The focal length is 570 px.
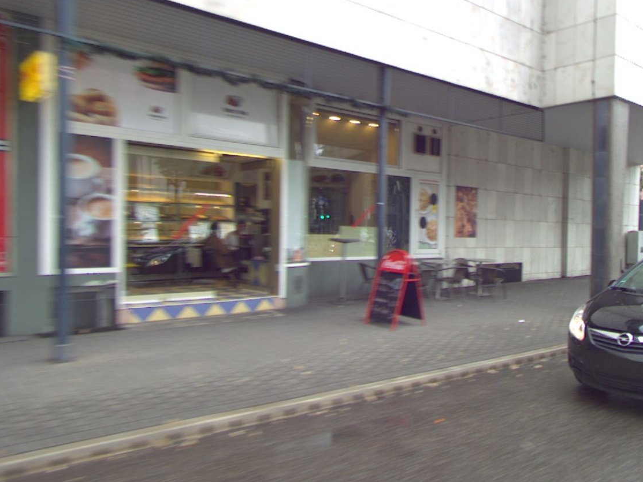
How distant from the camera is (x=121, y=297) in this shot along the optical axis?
8230 millimetres

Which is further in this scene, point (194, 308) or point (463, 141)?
point (463, 141)

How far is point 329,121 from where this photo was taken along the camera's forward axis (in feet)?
38.5

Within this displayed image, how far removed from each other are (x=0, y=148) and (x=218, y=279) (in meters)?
4.58

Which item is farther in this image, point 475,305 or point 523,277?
point 523,277

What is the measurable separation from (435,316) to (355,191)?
5198mm

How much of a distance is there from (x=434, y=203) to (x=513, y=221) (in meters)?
3.16

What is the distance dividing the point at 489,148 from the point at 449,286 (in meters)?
3.58

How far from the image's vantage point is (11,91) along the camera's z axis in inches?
280

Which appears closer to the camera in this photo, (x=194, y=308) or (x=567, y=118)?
(x=194, y=308)

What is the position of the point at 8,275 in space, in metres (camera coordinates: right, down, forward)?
(-3.69, 0.40, 7.17)

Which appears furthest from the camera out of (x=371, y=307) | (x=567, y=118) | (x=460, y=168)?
(x=460, y=168)

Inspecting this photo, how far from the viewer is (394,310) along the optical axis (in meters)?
9.45

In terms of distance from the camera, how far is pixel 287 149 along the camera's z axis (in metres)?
10.4

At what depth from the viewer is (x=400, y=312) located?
26.4 feet

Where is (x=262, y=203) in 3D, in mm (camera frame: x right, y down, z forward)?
(-1092, -690, 11020)

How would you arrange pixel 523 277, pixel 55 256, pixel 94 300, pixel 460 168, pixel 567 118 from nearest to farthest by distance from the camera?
pixel 55 256, pixel 94 300, pixel 567 118, pixel 460 168, pixel 523 277

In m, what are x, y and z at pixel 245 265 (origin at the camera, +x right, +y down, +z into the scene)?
(-1.39, 0.45, 10.80)

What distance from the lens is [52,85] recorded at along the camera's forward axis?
24.2 feet

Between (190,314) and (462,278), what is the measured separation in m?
5.33

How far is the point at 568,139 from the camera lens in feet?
50.2

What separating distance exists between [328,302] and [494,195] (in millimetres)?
6329

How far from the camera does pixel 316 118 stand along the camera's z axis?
35.5ft
